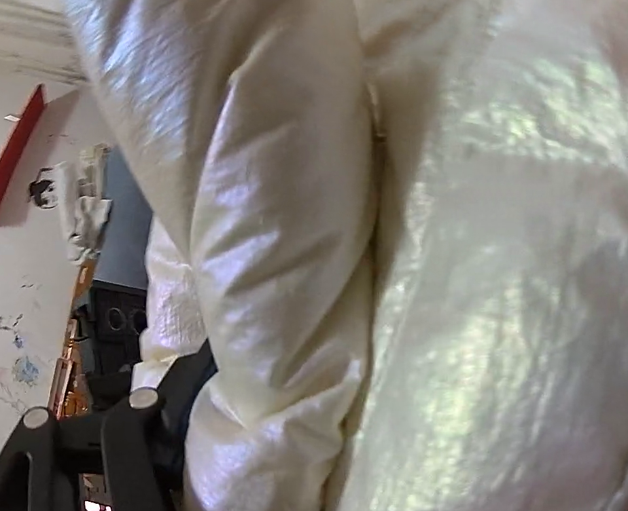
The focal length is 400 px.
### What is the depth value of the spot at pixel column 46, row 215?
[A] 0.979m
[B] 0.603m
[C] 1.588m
C

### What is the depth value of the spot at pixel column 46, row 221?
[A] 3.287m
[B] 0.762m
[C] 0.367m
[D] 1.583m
D

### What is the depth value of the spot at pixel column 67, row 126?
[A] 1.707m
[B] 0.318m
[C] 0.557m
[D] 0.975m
A

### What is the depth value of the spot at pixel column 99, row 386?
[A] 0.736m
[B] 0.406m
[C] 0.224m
C

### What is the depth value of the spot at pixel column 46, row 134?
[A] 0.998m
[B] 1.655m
B

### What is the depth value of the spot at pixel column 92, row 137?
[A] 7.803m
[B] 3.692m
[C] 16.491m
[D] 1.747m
D

